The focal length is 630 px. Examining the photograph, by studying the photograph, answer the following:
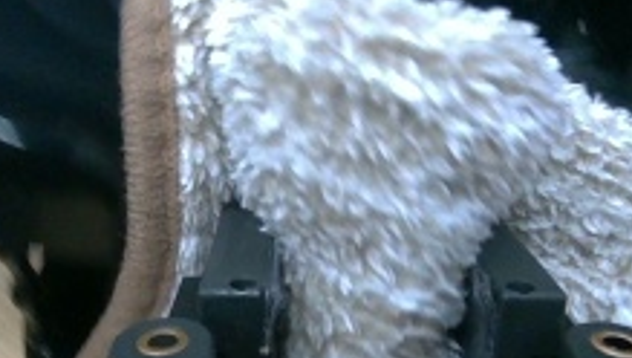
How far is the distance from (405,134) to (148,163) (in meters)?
0.044

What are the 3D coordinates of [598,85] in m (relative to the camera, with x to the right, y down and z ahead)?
(0.794, -0.262, 1.813)

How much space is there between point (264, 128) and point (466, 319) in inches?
1.52

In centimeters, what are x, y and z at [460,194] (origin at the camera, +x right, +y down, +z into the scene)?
(2.0, 0.2, 9.0)

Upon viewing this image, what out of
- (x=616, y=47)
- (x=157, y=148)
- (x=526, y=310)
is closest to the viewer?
(x=526, y=310)

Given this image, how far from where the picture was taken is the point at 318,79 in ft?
0.296

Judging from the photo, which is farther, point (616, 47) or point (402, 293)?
point (616, 47)

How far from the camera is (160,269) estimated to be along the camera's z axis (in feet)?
0.356

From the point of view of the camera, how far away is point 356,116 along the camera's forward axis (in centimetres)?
8.9

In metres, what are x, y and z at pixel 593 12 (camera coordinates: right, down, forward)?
(0.806, -0.482, 1.889)

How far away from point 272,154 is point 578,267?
55 millimetres

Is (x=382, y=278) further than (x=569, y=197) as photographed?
No

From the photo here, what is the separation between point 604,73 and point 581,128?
1.909 meters

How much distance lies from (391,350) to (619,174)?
0.053m

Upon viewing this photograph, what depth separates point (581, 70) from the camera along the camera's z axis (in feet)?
6.183

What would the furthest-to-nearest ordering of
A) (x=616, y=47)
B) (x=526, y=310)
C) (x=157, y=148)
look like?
(x=616, y=47) > (x=157, y=148) > (x=526, y=310)

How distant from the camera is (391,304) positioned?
0.085m

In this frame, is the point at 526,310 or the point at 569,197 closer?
the point at 526,310

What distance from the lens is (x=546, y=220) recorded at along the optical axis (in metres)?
0.106

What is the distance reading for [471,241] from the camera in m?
0.089

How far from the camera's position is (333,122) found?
9.0 cm

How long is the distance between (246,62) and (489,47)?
35mm

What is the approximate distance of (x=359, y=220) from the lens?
8.8 cm
